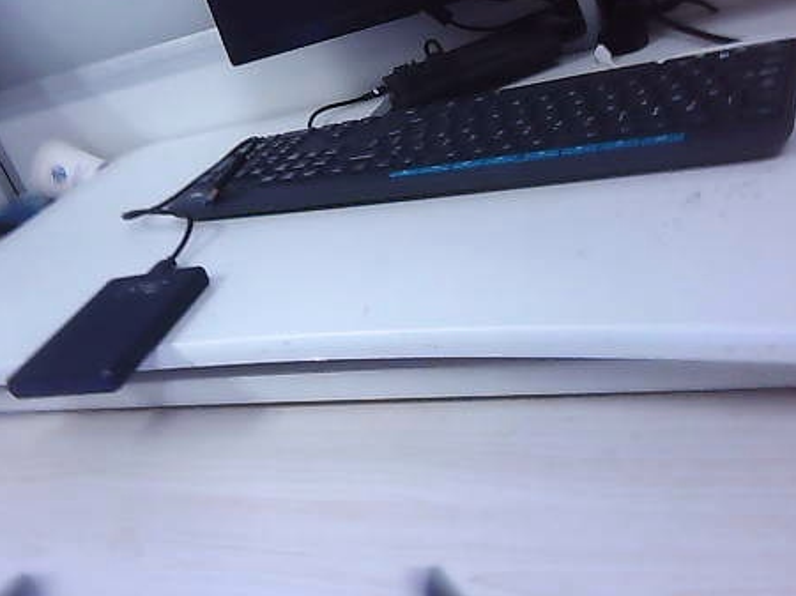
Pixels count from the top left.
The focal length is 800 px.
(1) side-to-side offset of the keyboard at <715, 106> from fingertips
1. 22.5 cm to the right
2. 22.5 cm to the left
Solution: 1. 22.5 cm to the right
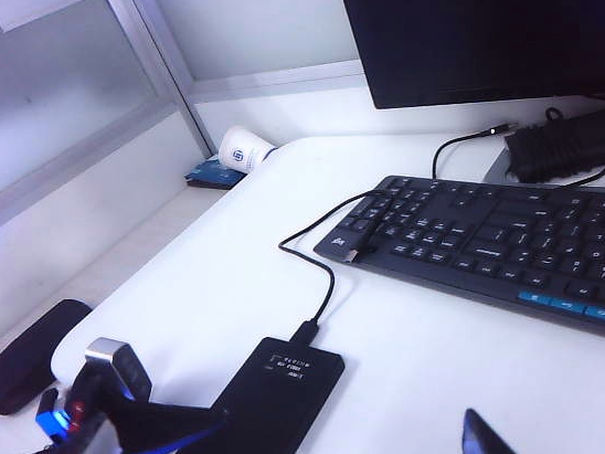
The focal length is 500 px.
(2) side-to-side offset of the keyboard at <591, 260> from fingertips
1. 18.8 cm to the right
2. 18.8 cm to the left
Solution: 1. 18.8 cm to the right
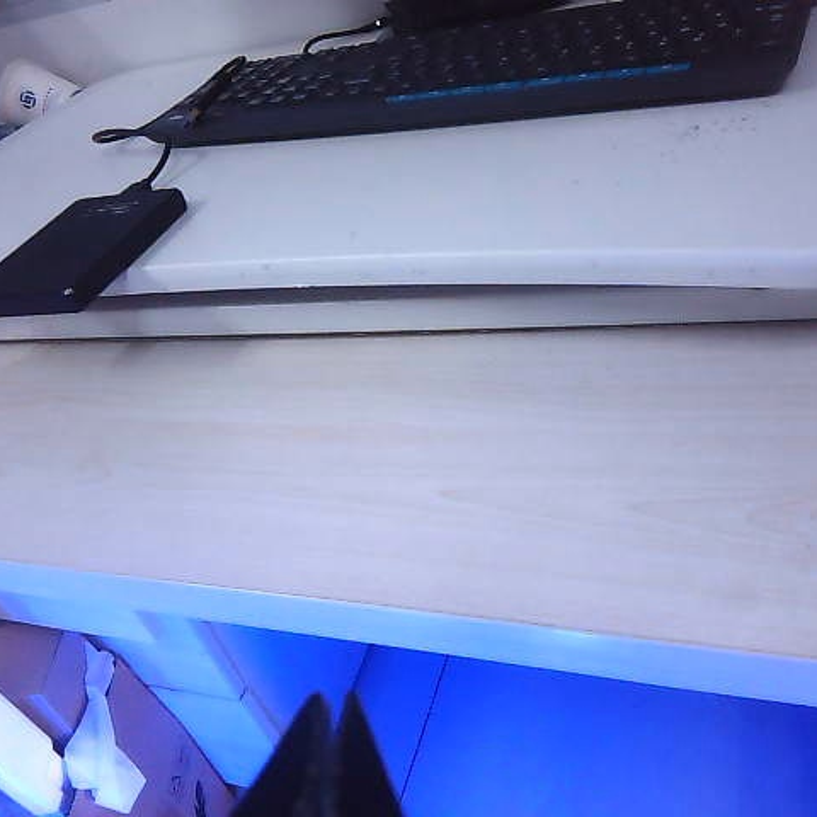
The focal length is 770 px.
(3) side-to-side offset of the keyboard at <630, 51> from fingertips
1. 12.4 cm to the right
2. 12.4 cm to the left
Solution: 1. 12.4 cm to the right
